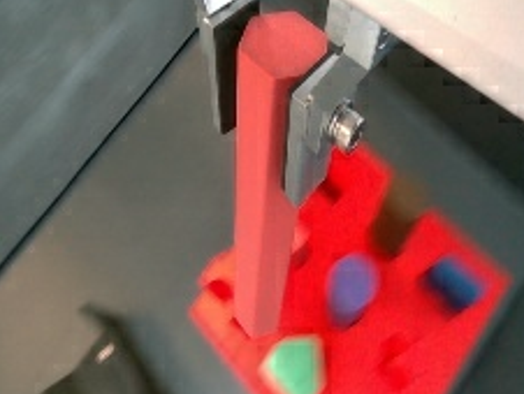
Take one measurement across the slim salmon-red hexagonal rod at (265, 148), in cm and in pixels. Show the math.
Real span: about 14.4 cm
Edge pixels: (236, 313), (289, 12)
Apparent span = sqrt((289 - 236)^2 + (313 - 12)^2) = 306 px
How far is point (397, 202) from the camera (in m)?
0.286
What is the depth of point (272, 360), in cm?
27.5
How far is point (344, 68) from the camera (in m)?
0.110
